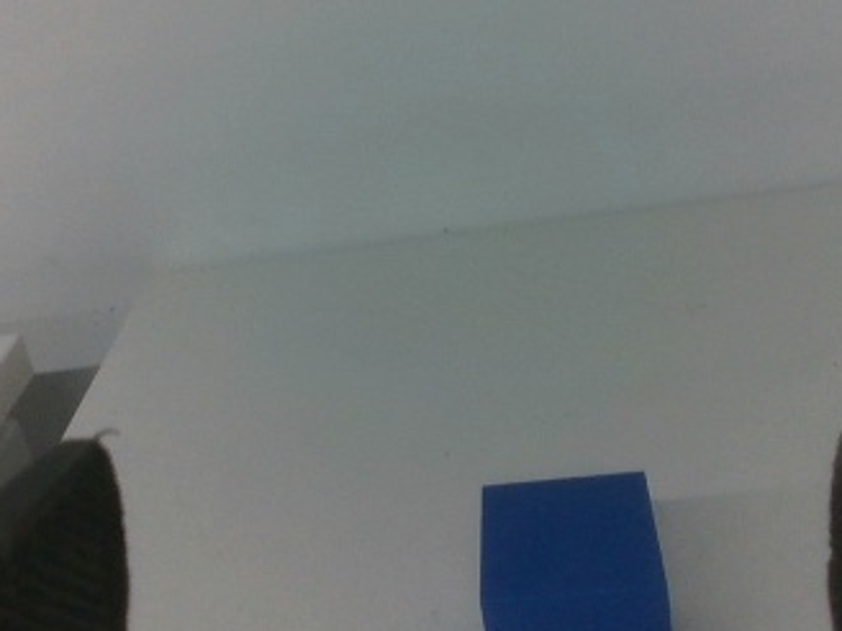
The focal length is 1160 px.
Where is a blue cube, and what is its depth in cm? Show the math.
Location: (573, 575)
Opposite edges: (482, 586), (663, 573)
Size in the image = sqrt((663 - 482)^2 + (586 - 573)^2) = 181 px
Real size ≈ 4.9 cm
Distance from the camera = focal length * real size / size in the image = 1160 * 4.9 / 181 = 31.4 cm
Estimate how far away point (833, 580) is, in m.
0.118
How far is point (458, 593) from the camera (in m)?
0.386
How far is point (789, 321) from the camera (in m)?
0.510
